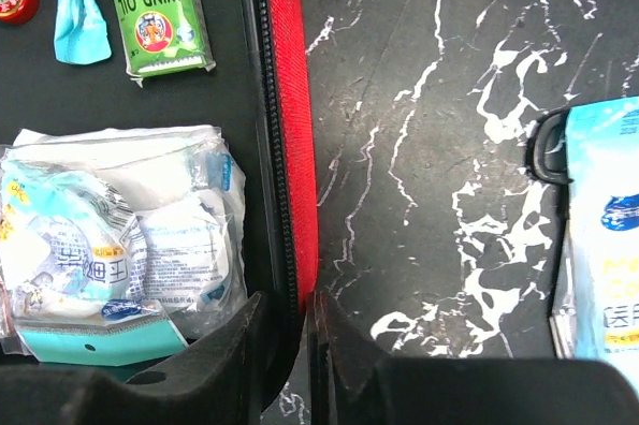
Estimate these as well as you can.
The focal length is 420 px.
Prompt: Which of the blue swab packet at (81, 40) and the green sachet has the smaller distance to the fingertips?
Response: The green sachet

